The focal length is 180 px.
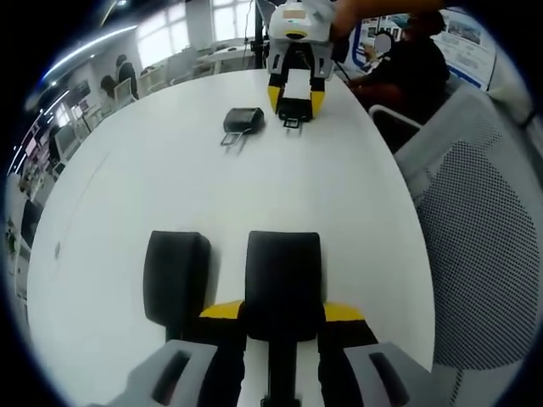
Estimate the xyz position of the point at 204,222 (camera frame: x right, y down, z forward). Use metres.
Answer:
(-0.070, 0.005, 0.159)

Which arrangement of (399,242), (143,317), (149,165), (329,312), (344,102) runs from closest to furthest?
(329,312), (143,317), (399,242), (149,165), (344,102)

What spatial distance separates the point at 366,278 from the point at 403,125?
68.5 centimetres

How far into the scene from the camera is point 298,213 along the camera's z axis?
0.537 feet

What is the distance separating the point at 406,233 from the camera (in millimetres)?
151

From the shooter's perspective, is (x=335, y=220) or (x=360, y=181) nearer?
(x=335, y=220)

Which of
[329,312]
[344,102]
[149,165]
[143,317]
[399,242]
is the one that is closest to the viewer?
[329,312]

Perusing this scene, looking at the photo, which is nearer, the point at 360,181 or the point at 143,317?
the point at 143,317

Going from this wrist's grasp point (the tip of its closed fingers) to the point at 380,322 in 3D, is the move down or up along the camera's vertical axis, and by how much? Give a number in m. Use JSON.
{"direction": "down", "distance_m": 0.027}

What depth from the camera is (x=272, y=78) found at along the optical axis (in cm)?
21.9

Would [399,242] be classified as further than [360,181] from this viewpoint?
No

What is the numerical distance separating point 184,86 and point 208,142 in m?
0.489

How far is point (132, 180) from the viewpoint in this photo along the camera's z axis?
0.194 meters

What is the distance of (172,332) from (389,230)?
8.18 inches

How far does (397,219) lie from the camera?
0.159 metres

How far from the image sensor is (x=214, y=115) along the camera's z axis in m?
0.271

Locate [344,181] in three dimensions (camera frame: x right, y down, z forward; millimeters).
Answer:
(70, -39, 185)

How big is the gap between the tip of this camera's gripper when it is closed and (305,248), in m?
0.041

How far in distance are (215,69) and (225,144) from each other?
1.829m

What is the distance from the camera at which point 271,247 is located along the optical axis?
0.384 ft

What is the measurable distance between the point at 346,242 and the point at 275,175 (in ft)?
0.323

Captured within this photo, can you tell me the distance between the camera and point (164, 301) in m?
0.098

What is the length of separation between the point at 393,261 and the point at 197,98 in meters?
0.490

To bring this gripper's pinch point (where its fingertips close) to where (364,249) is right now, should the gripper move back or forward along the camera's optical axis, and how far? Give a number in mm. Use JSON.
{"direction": "forward", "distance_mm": 29}

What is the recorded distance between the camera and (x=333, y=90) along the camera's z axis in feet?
1.153

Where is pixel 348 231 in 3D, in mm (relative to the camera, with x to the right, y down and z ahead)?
(62, 13, 153)

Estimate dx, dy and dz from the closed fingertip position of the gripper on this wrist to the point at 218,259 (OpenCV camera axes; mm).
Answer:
(-54, -24, 25)
